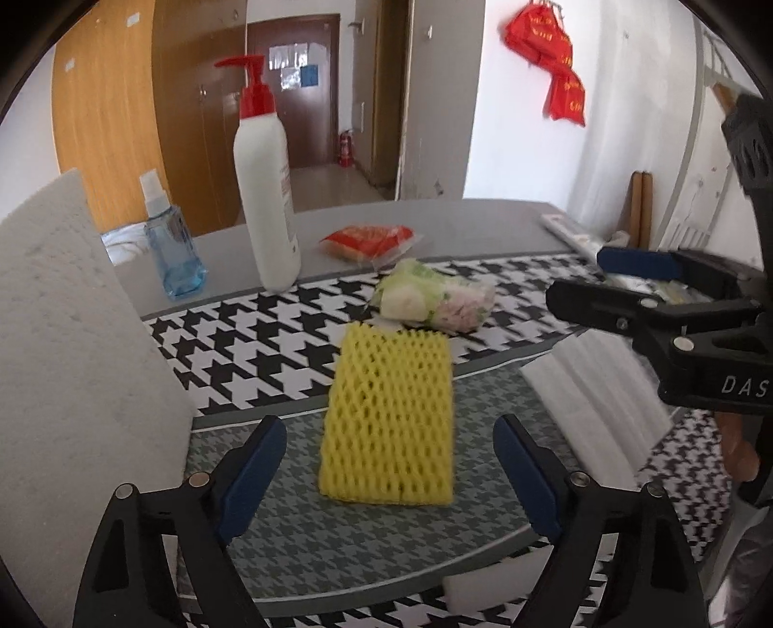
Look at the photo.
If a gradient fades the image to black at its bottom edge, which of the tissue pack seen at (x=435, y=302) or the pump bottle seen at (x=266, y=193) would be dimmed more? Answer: The tissue pack
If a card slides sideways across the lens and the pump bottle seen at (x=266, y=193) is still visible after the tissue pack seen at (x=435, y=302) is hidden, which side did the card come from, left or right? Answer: Right
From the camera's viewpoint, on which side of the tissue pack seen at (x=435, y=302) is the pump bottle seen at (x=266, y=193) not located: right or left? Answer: Right
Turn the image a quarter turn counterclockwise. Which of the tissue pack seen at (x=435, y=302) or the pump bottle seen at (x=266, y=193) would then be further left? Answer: The pump bottle
